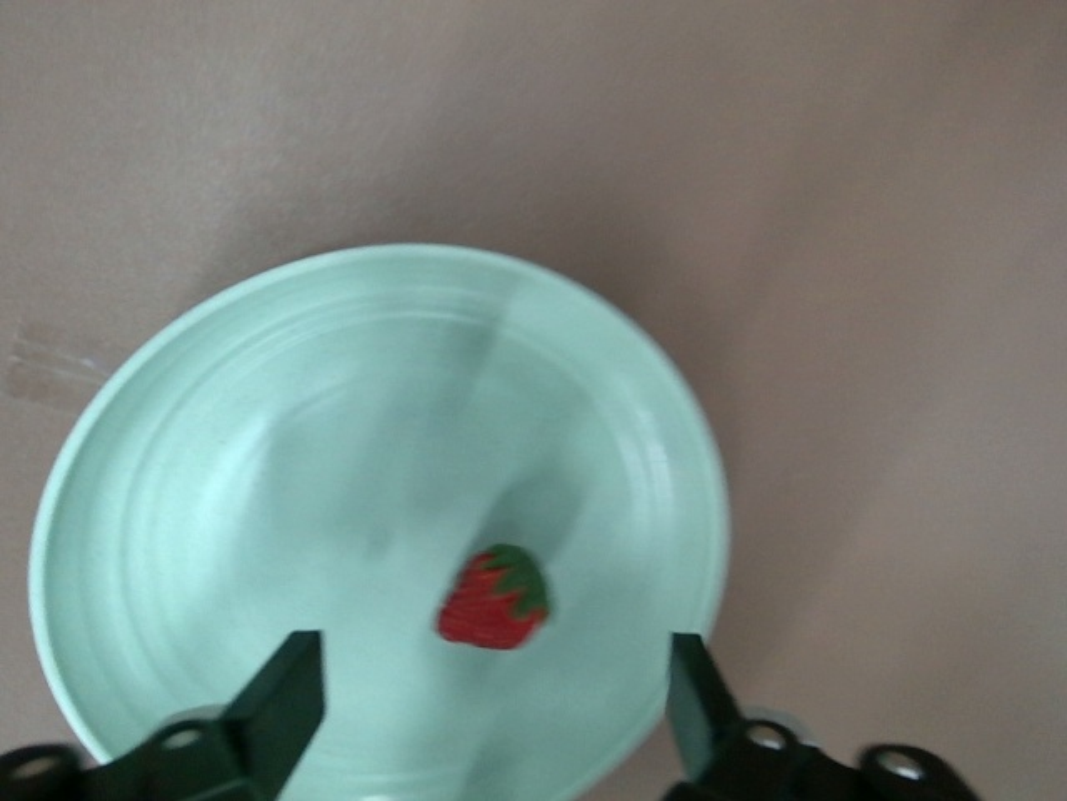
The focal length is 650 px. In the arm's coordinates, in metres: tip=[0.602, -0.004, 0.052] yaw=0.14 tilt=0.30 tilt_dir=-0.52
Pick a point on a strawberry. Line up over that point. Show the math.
Strawberry: at (492, 601)
Where the gripper would land: (478, 585)
Error right in the image ≈ 0.003 m
Error up in the image ≈ -0.005 m
Image right, in the arm's axes = (cos(yaw), sin(yaw)) = (cos(0.14), sin(0.14)) = (0.990, 0.140)
Image up, in the arm's axes = (-sin(yaw), cos(yaw)) = (-0.140, 0.990)
Move = error right × image right + error up × image up = 0.003 × (0.990, 0.140) + (-0.005) × (-0.140, 0.990) = (0.004, -0.005) m
Target = tip + move = (0.602, -0.004) + (0.004, -0.005) = (0.606, -0.009) m
Distance to move = √(0.004² + (-0.005)²) = 0.006 m
Lined up before moving (within 0.02 m)? 0.006 < 0.02, so yes
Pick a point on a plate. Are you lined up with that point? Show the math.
Plate: at (149, 436)
Where the gripper would land: (478, 585)
Error right in the image ≈ -0.087 m
Error up in the image ≈ 0.051 m
Image right, in the arm's axes = (cos(yaw), sin(yaw)) = (cos(0.14), sin(0.14)) = (0.990, 0.140)
Image up, in the arm's axes = (-sin(yaw), cos(yaw)) = (-0.140, 0.990)
Move = error right × image right + error up × image up = -0.087 × (0.990, 0.140) + 0.051 × (-0.140, 0.990) = (-0.093, 0.038) m
Target = tip + move = (0.602, -0.004) + (-0.093, 0.038) = (0.509, 0.034) m
Distance to move = √((-0.093)² + 0.038²) = 0.100 m
Lined up (within 0.02 m)? 0.100 ≥ 0.02, so no
